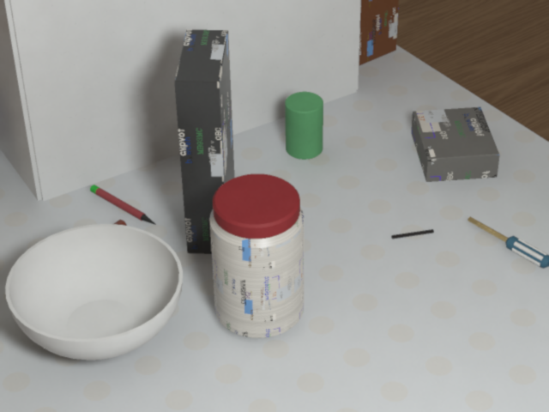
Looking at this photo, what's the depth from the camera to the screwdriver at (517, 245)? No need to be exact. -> 1133 mm.
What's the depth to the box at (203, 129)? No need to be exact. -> 1062 mm.
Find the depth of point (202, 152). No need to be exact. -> 1078 mm.
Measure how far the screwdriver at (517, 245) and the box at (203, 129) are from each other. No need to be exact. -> 305 mm.
